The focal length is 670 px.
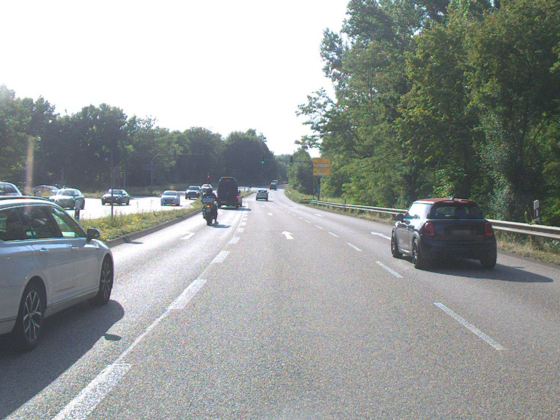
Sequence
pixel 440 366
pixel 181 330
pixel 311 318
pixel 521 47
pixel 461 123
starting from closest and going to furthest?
pixel 440 366 → pixel 181 330 → pixel 311 318 → pixel 521 47 → pixel 461 123

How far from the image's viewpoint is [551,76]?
22.4 metres

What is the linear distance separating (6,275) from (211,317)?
2.97 meters

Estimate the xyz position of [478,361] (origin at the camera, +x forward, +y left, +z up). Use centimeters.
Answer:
(620, -184, -134)

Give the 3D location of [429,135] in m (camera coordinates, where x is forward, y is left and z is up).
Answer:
(33.18, -7.42, 3.52)

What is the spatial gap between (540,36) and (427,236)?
12379 millimetres

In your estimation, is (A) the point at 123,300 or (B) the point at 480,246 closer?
(A) the point at 123,300

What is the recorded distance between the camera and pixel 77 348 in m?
6.92

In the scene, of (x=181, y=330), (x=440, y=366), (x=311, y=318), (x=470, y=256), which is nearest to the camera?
(x=440, y=366)

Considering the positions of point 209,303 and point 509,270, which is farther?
point 509,270

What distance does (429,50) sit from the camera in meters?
33.1

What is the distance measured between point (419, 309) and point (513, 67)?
1824 cm

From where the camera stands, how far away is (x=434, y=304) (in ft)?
31.3

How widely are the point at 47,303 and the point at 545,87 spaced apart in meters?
19.5

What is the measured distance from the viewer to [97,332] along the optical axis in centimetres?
774

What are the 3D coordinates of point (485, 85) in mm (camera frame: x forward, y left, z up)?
(24865, -7707, 4458)

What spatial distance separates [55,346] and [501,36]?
67.7 feet

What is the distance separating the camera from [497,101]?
2421 cm

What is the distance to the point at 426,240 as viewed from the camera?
1342cm

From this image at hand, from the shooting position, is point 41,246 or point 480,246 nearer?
point 41,246

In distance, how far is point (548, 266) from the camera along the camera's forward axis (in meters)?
14.6

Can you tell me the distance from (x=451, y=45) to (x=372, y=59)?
3075 cm

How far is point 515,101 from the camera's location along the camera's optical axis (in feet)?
78.4
